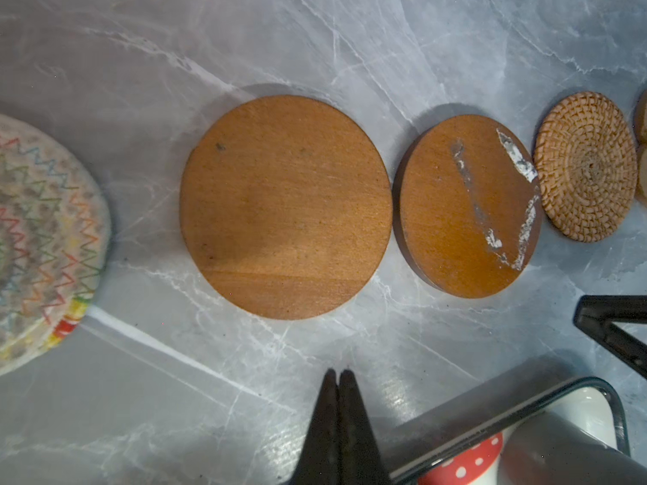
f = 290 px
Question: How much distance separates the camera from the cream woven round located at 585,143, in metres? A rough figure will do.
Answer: 0.22 m

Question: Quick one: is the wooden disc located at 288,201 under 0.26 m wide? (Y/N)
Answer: Y

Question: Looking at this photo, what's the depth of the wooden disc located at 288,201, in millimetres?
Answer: 148 mm

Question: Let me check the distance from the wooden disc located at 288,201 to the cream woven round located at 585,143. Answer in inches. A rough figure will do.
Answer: 9 in

